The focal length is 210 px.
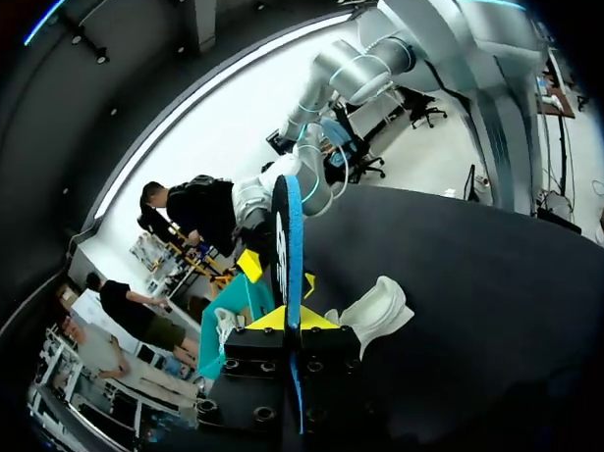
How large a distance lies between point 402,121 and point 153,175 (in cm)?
443.0

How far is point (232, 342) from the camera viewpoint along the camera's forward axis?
0.239ft

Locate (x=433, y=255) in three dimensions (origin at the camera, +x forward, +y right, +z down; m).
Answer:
(0.443, 0.332, 0.073)

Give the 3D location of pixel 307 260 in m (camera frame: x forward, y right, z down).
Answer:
(0.823, 0.024, 0.138)

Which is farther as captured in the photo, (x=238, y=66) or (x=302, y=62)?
(x=302, y=62)

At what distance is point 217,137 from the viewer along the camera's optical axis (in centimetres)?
276.3

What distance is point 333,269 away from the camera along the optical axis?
68.4cm

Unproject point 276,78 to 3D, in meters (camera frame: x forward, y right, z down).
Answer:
(2.790, -0.402, -2.443)

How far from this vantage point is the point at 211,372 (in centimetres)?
49.1

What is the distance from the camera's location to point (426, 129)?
7.980 ft

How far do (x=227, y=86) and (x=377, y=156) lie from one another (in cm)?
261.9

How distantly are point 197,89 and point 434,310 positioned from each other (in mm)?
3247

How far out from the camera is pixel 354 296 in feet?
1.765

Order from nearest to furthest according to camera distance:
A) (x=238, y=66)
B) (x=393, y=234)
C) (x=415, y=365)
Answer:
(x=415, y=365)
(x=393, y=234)
(x=238, y=66)

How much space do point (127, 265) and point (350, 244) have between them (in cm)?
384.8

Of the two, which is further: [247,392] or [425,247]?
[425,247]

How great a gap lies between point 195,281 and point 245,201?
3.284 m

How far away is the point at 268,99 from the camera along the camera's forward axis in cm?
285.1

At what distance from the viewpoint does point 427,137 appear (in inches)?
89.74

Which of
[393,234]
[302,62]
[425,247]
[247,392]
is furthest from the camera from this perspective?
[302,62]

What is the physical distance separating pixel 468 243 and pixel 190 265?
307.8 cm

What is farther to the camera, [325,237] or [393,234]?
[325,237]

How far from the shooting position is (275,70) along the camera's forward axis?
8.998ft
